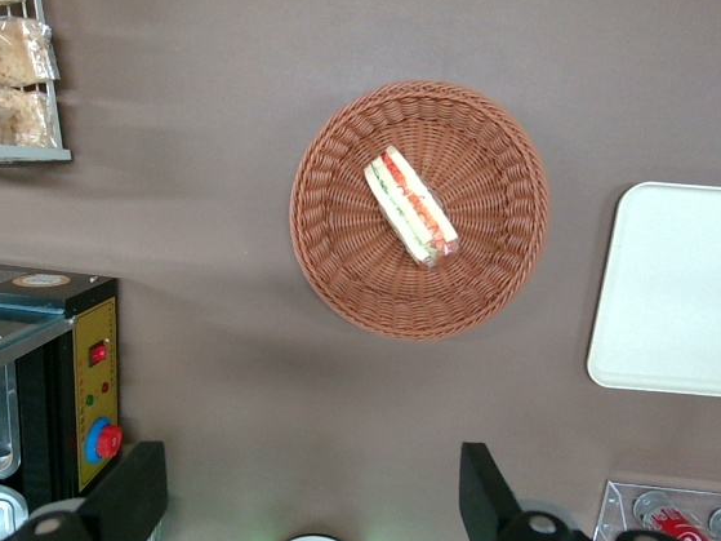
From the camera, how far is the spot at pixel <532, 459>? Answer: about 690 mm
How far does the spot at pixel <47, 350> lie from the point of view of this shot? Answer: about 541 mm
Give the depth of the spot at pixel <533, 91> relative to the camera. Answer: about 595 mm
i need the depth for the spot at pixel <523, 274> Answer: about 582 mm
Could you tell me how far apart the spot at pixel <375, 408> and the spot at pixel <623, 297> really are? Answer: about 353 mm
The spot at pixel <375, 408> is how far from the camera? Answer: about 684 mm
